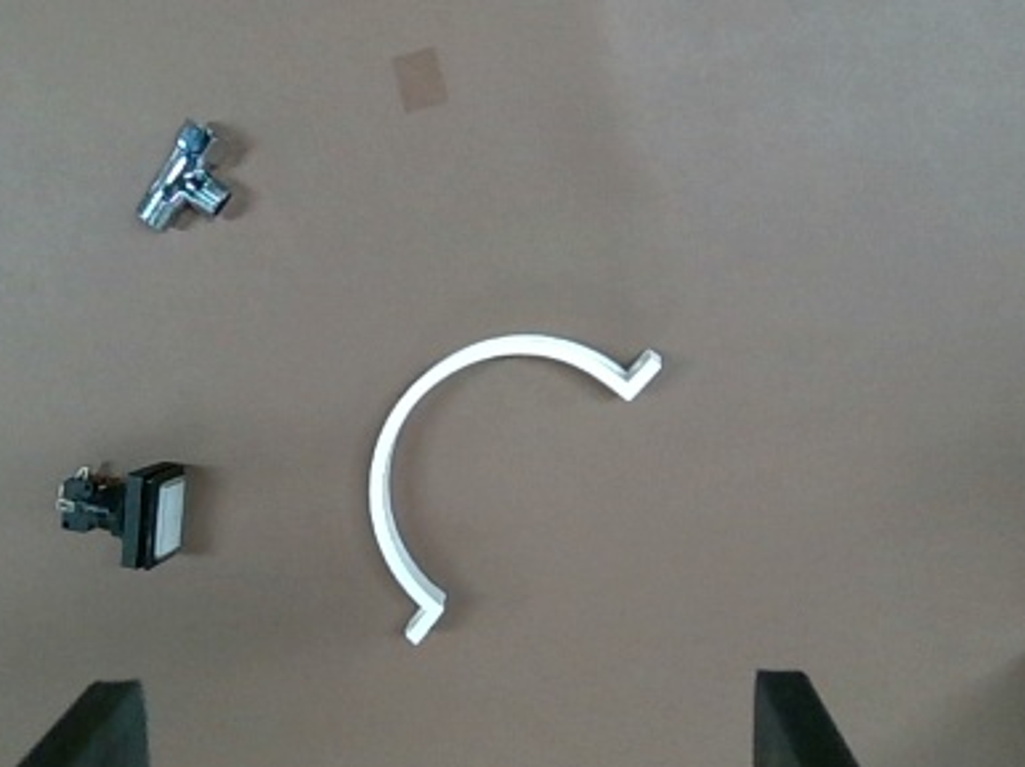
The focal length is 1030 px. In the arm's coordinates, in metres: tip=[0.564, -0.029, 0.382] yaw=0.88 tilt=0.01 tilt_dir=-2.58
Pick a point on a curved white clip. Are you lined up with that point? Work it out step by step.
Curved white clip: at (628, 383)
Going straight down, the gripper lands at: (506, 363)
Error right in the picture ≈ 0.063 m
Error up in the picture ≈ -0.009 m
Picture right, in the arm's axes = (cos(yaw), sin(yaw)) = (cos(0.88), sin(0.88)) = (0.637, 0.771)
Picture up, in the arm's axes = (-sin(yaw), cos(yaw)) = (-0.771, 0.637)
Move = error right × picture right + error up × picture up = 0.063 × (0.637, 0.771) + (-0.009) × (-0.771, 0.637) = (0.047, 0.043) m
New position = tip + move = (0.564, -0.029) + (0.047, 0.043) = (0.611, 0.014) m
Length of the move = √(0.047² + 0.043²) = 0.064 m
Lined up (within 0.02 m)? 0.064 ≥ 0.02, so no
